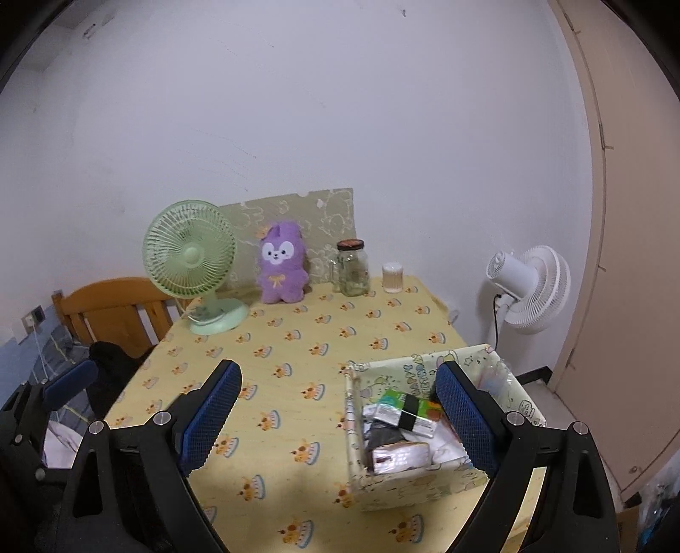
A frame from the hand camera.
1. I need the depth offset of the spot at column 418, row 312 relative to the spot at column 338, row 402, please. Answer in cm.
21.3 centimeters behind.
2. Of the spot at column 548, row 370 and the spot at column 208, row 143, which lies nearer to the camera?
The spot at column 208, row 143 is nearer the lens.
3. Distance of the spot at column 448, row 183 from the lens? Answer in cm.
The camera is 69.0 centimeters from the spot at column 448, row 183.
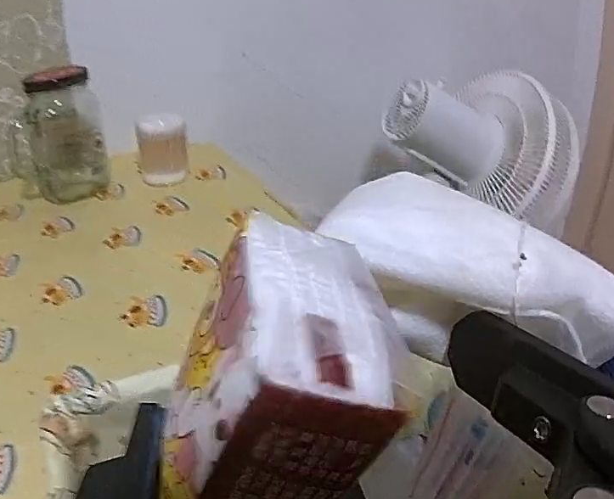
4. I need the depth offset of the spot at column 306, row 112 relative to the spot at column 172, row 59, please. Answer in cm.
13.0 centimeters behind.
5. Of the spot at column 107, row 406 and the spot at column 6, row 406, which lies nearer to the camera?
The spot at column 107, row 406 is nearer the lens.
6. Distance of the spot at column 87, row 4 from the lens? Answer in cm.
The camera is 53.1 centimeters from the spot at column 87, row 4.
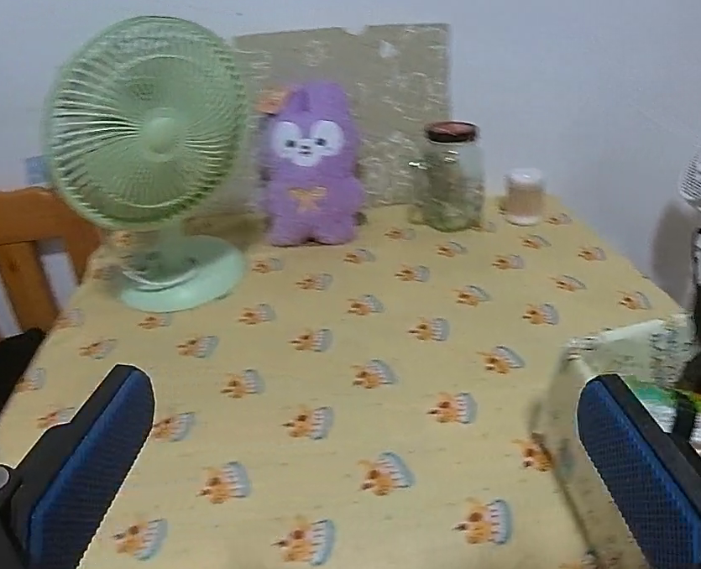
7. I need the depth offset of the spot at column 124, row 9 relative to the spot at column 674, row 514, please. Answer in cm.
53.8 centimeters behind.
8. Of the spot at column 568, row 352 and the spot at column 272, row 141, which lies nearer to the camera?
The spot at column 568, row 352 is nearer the lens.
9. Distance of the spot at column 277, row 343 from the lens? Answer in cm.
The camera is 50.6 centimeters from the spot at column 277, row 343.
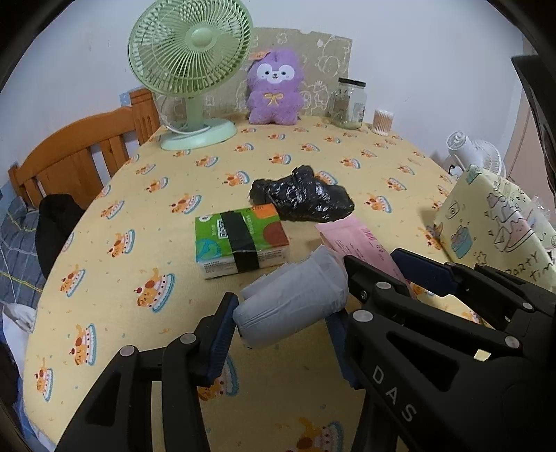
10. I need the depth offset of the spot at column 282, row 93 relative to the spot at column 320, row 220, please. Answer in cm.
20.3 centimeters behind.
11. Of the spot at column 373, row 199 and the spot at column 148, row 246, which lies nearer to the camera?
The spot at column 148, row 246 is nearer the lens.
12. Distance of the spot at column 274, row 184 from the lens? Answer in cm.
The camera is 19.9 centimeters from the spot at column 274, row 184.
